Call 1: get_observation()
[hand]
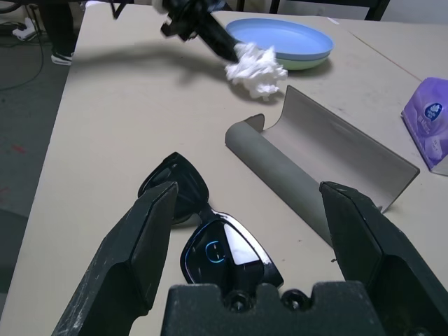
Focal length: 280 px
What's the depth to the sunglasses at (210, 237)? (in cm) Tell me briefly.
19.0 centimeters from the camera.

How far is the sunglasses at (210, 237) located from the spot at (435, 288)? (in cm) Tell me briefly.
Approximately 13.9 centimeters.

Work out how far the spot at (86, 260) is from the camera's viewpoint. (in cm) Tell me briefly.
Estimated at 18.0 centimeters.

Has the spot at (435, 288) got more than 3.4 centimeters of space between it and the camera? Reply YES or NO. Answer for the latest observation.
YES.

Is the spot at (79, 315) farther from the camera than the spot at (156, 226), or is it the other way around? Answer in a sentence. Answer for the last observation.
The spot at (156, 226) is further.

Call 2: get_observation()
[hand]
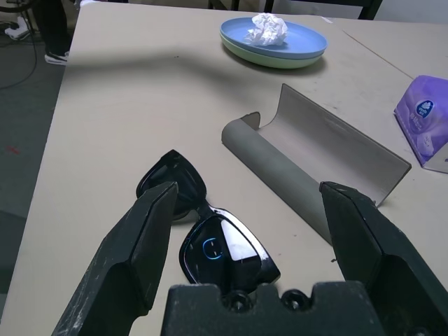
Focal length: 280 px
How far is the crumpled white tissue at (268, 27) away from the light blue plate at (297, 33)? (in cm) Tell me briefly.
10.9 centimeters or so.

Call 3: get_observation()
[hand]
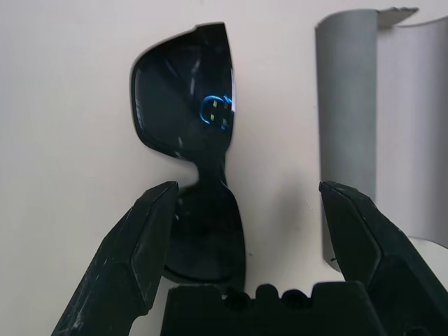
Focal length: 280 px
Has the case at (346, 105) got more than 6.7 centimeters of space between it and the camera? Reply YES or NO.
YES.

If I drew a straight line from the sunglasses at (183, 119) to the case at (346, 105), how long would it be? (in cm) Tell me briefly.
About 9.1 centimeters, straight-line.

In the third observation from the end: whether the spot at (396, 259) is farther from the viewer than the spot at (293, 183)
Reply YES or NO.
NO.

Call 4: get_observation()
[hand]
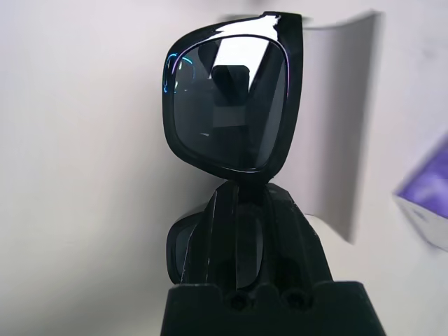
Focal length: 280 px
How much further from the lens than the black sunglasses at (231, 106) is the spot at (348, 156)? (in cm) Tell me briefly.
Around 12.8 centimeters deeper.

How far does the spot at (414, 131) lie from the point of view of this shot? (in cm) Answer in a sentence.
I'd estimate 25.9 centimeters.

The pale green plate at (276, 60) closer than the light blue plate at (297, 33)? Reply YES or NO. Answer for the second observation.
YES.

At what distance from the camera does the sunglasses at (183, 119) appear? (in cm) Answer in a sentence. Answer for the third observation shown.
It's about 14.4 centimeters away.

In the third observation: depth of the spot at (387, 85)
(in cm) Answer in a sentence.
It's about 17.8 centimeters away.

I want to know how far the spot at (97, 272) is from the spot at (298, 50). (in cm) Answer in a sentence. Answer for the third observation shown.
It's about 15.0 centimeters.

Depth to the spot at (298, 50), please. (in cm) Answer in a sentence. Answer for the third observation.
I'd estimate 15.9 centimeters.

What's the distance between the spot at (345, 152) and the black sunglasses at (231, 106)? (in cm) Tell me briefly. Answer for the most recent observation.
Roughly 16.5 centimeters.

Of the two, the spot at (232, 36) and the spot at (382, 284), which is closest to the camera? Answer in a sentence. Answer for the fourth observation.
That would be the spot at (232, 36).

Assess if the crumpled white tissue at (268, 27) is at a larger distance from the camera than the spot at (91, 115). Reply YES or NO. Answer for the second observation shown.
YES.

